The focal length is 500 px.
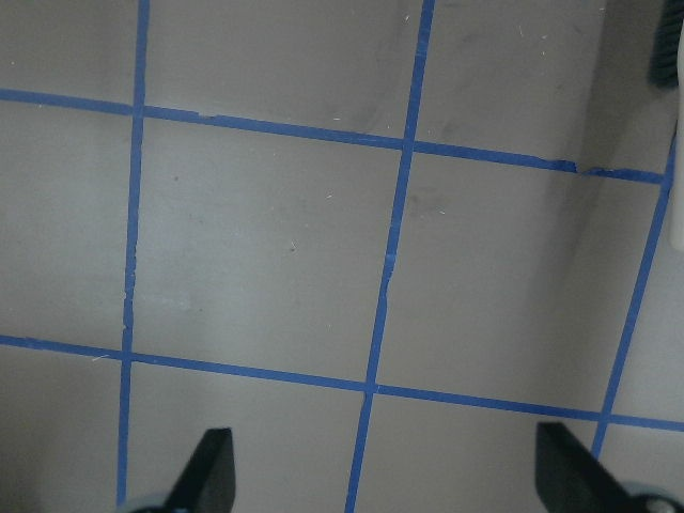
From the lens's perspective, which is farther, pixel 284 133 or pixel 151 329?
pixel 151 329

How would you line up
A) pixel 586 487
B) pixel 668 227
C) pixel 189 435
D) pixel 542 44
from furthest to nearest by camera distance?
pixel 189 435 > pixel 668 227 > pixel 542 44 > pixel 586 487

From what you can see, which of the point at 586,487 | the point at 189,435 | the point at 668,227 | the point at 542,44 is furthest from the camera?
the point at 189,435

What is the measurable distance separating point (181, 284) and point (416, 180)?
0.800 feet

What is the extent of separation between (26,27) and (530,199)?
0.473 m

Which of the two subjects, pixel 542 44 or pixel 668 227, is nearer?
pixel 542 44

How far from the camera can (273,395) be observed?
1.640 ft

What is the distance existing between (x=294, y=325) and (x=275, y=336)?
2.2cm

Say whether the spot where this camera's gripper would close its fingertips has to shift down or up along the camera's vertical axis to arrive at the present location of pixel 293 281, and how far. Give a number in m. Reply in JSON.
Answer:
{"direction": "up", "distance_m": 0.035}

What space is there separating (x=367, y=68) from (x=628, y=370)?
15.07 inches

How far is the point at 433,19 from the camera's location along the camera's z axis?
1.387 ft

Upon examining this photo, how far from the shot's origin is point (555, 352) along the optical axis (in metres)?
0.484

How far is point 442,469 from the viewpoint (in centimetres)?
51.4

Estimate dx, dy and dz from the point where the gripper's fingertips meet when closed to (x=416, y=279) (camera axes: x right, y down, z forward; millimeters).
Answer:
(57, -38, 311)

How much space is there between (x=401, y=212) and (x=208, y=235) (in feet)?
0.595

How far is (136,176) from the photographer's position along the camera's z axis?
1.496ft

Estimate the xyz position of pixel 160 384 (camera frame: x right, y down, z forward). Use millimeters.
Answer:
(-184, 127, 500)

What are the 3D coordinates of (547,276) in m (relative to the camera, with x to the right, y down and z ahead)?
(0.193, 0.017, 0.468)

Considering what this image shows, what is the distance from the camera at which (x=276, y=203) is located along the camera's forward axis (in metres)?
0.459

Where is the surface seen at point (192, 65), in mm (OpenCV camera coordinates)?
(-132, -169, 435)

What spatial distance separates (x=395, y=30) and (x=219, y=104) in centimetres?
16.7

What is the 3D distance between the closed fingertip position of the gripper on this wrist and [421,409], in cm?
35.9

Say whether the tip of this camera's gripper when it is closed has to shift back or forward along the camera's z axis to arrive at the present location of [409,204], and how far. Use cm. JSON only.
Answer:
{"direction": "forward", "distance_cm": 29.6}

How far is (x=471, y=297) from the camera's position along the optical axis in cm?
47.4

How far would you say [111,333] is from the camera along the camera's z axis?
0.489 meters

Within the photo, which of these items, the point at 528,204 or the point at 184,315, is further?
the point at 184,315

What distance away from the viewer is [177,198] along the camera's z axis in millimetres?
460
